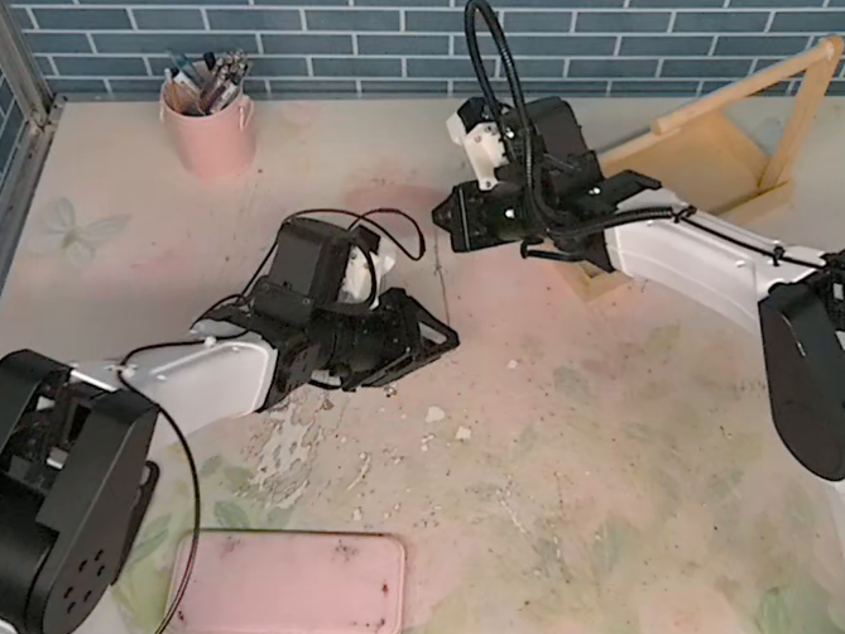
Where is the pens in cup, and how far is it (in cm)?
(214, 81), 102.1 cm
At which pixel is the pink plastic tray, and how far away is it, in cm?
(231, 587), 82.1 cm
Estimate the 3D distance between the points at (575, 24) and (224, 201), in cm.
49.0
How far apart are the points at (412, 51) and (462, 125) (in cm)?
31.7
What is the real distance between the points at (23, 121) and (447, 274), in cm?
63.7
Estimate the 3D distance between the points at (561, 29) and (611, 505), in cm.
58.3
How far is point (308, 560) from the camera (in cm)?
82.8
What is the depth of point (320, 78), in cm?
125.2
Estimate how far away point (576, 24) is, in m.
1.180
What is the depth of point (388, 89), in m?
1.264
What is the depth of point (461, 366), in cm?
98.4
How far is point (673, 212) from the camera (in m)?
0.694
